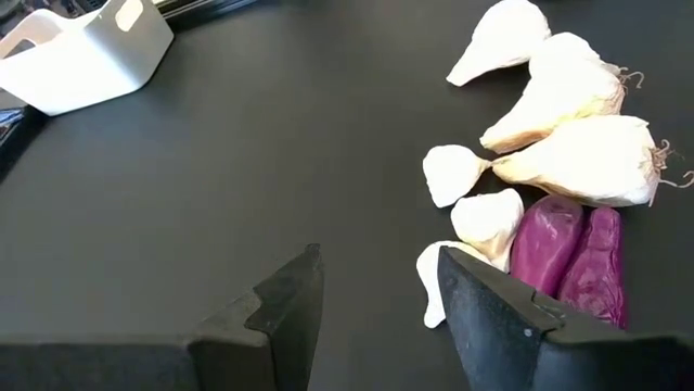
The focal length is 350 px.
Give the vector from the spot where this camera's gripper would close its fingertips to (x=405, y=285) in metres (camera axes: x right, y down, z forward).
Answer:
(0.018, 0.025, 0.073)

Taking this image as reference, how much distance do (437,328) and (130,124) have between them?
1.269ft

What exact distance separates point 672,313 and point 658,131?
9.7 centimetres

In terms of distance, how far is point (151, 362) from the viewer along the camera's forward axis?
0.035 m

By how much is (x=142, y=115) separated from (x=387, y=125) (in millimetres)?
294

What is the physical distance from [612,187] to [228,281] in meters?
0.207

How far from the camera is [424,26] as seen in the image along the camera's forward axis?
0.302m

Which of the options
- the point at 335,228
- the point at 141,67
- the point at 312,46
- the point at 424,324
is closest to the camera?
the point at 424,324

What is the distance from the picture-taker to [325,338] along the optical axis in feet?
0.594

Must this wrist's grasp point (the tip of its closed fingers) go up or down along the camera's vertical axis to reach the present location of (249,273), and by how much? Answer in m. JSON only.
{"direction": "down", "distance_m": 0.027}

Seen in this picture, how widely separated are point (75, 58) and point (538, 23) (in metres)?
0.457

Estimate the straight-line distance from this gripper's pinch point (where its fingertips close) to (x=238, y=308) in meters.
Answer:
0.053

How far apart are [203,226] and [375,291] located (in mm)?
144

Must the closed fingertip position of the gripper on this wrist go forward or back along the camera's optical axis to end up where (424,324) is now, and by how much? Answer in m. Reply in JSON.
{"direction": "forward", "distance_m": 0.059}

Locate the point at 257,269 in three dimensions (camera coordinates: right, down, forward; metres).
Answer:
(-0.058, 0.043, 0.219)

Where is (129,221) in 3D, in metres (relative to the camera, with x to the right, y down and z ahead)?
(-0.184, 0.017, 0.291)

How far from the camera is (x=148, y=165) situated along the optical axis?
12.90 inches

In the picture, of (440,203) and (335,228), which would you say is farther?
(335,228)

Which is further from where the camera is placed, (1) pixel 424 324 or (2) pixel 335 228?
(2) pixel 335 228

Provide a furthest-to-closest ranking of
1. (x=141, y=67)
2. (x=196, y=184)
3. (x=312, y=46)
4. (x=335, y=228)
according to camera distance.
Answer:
(x=141, y=67) → (x=312, y=46) → (x=196, y=184) → (x=335, y=228)

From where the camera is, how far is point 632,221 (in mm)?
162

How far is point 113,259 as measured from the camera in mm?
271

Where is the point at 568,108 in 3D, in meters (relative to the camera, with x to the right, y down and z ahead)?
(0.107, -0.045, 0.170)

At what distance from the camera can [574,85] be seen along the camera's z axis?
0.173 m

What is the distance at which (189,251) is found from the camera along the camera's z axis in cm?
24.8

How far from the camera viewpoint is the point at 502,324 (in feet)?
0.222

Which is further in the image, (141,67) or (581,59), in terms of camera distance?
(141,67)
